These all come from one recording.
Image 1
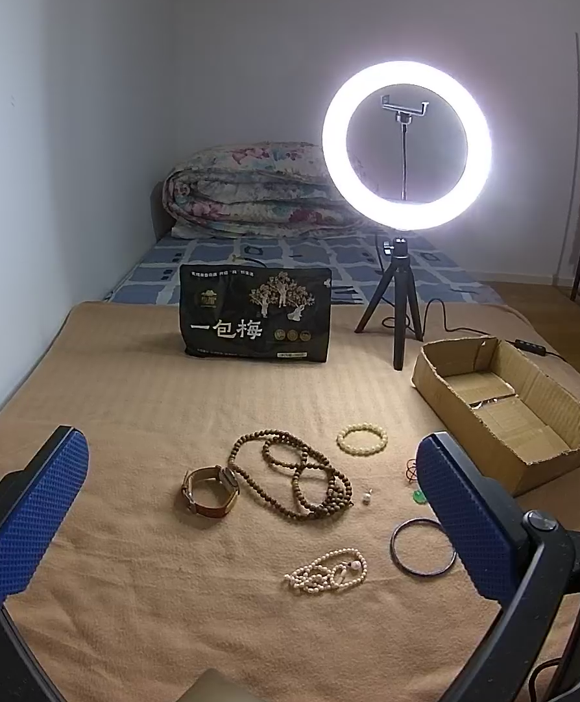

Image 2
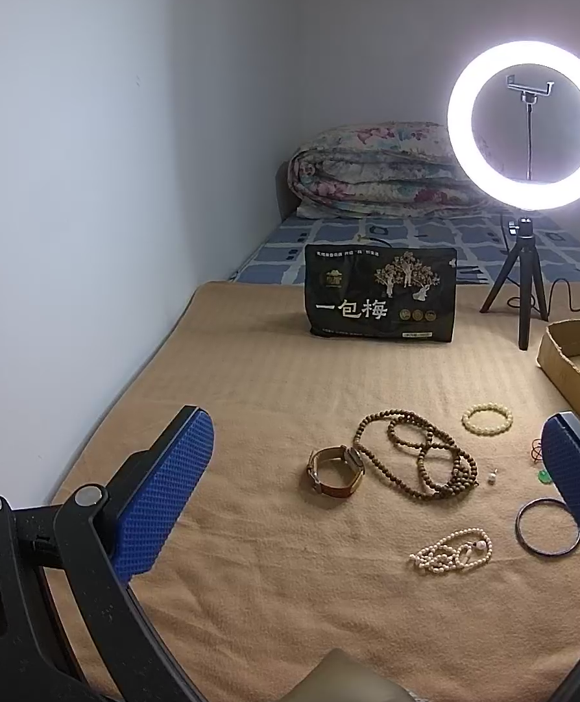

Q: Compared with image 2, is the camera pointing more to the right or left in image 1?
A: right
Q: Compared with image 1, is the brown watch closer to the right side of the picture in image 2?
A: yes
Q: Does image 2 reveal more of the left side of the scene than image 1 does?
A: yes
